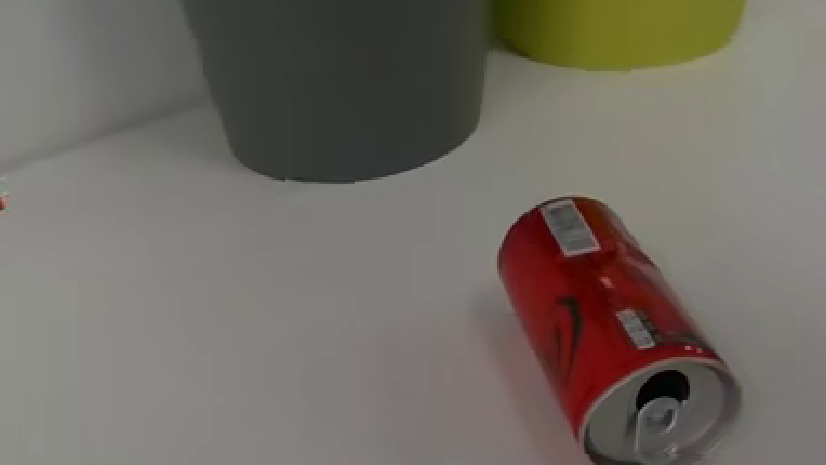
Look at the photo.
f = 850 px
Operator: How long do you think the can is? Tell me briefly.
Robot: Measured end to end, the can is approximately 112 mm.
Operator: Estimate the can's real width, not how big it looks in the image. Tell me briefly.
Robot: The real width of the can is roughly 50 mm.
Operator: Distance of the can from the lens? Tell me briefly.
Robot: In camera coordinates, the can has a depth of 273 mm.
